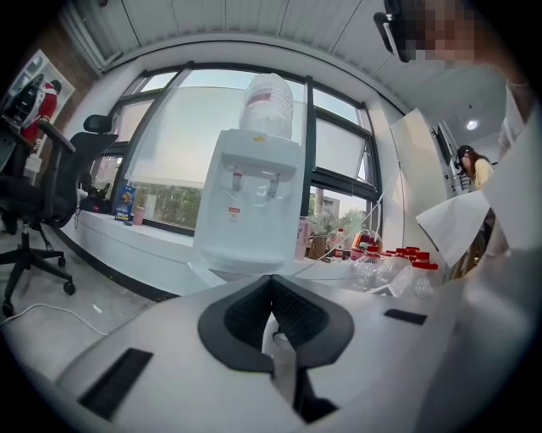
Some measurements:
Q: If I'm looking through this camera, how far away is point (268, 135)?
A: Depth: 15.1 inches.
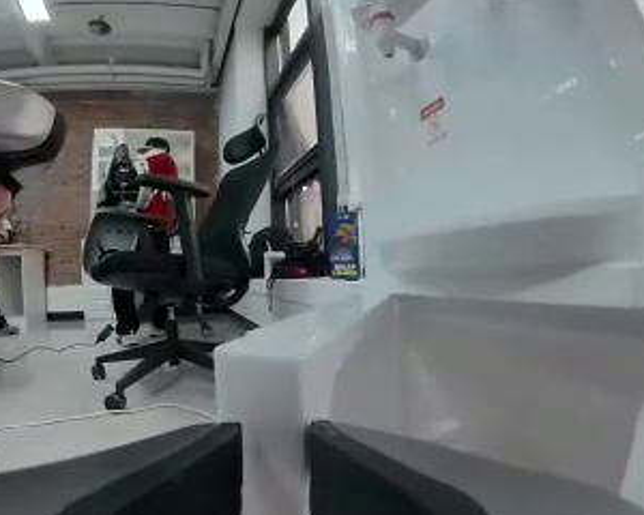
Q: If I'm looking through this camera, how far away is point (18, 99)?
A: Depth: 3.4 inches.
